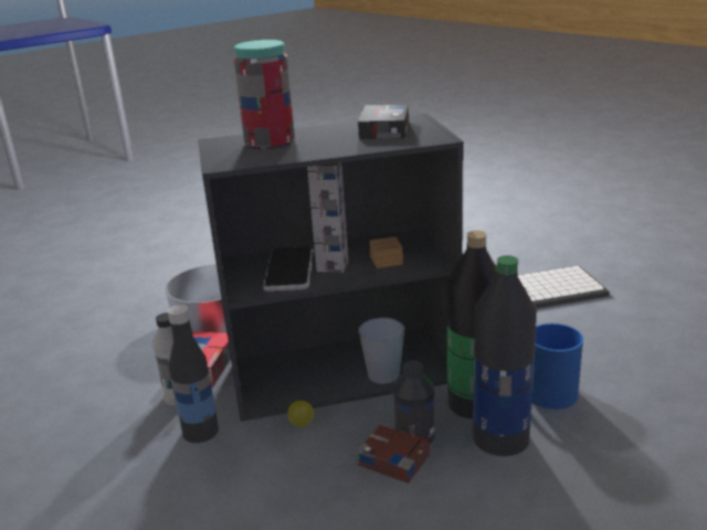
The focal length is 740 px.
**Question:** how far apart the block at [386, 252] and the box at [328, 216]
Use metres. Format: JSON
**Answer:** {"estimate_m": 0.116}

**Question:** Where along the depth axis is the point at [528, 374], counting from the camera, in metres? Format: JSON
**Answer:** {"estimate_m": 1.073}

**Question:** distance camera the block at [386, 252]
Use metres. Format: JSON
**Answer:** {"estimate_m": 1.219}

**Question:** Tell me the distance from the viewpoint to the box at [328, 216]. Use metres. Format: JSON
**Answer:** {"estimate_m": 1.179}

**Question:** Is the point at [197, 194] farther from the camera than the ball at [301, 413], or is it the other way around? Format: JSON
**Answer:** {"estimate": "point at [197, 194]"}

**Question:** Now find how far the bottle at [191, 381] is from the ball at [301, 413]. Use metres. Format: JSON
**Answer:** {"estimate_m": 0.182}

